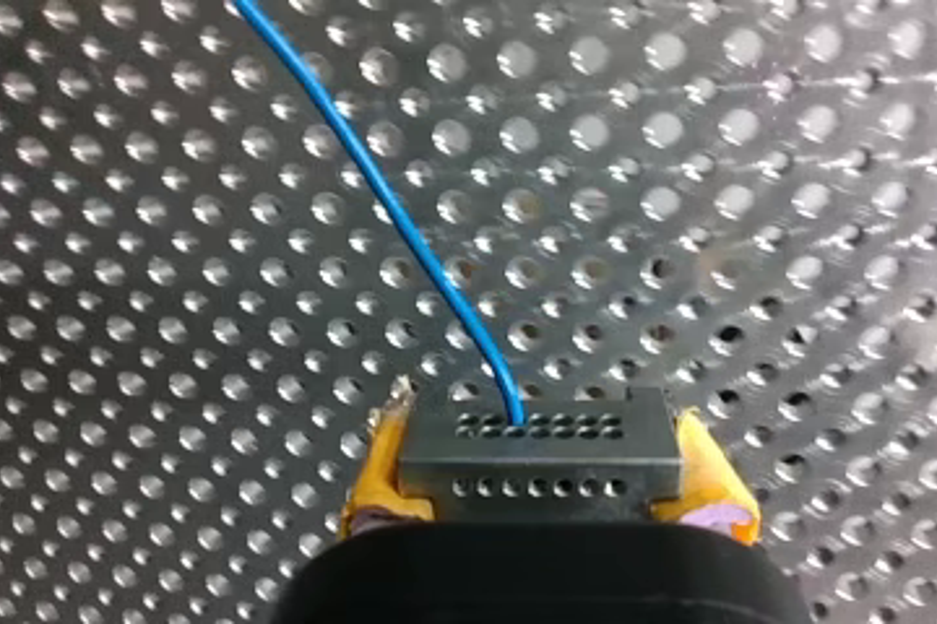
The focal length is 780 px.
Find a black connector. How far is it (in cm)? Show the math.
Location: (540, 443)
Edges: (399, 452), (678, 456)
Size in pixels = sqrt((678 - 399)^2 + (456 - 452)^2) = 279 px
Actual size ≈ 4.3 cm
Depth = focal length * actual size / size in pixels = 780 * 4.3 / 279 = 12.0 cm
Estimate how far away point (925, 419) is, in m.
0.224
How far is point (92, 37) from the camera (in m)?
0.238
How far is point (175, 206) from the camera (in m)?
0.249
